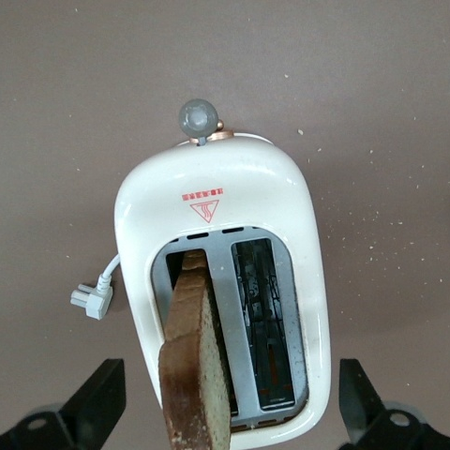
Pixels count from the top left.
lateral and vertical fingertip move to the bread slice: 2 centimeters to the left, 1 centimeter down
